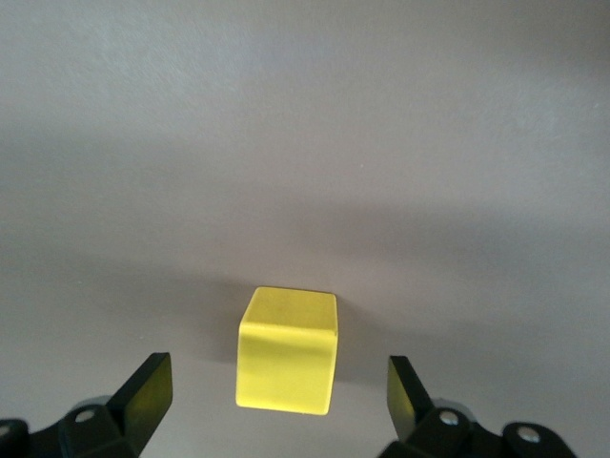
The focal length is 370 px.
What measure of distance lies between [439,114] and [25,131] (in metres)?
0.24

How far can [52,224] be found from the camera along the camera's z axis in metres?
0.23

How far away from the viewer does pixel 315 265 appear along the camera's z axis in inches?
8.90

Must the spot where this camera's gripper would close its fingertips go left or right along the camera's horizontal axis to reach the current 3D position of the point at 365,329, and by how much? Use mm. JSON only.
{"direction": "right", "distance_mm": 48}

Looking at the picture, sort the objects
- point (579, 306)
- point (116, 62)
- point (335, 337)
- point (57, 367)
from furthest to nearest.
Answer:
point (57, 367) > point (579, 306) > point (116, 62) > point (335, 337)

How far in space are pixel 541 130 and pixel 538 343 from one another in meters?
0.13

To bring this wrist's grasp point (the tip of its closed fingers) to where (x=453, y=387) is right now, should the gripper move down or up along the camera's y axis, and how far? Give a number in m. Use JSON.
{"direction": "down", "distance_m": 0.044}

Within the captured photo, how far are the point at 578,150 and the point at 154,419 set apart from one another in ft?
0.81

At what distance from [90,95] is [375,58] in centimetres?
16.1

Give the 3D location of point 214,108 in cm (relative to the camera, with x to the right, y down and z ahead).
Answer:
(-5.2, -6.9, 20.7)

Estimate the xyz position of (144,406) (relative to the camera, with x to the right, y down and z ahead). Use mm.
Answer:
(-56, 60, 125)

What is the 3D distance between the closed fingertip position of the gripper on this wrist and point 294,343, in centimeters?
1.9

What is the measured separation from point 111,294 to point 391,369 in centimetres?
18.6

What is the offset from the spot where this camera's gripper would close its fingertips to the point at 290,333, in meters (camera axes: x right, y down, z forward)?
(0.002, -0.009, 0.019)

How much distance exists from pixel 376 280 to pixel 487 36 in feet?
0.48

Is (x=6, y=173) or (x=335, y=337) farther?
(x=6, y=173)

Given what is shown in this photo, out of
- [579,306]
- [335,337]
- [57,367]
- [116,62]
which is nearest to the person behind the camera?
[335,337]

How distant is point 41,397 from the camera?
0.26 meters

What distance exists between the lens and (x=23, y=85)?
208mm

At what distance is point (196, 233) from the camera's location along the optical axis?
22.4 centimetres

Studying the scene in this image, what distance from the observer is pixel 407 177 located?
21.1 cm

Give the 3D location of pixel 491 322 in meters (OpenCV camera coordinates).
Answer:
(0.115, 0.058, 0.230)

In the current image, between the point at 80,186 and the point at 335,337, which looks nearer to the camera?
the point at 335,337

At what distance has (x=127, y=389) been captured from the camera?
0.394 ft

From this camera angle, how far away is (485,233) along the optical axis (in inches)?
8.53

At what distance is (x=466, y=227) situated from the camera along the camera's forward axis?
21.6cm

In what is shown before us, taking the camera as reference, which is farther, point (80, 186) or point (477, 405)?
point (477, 405)
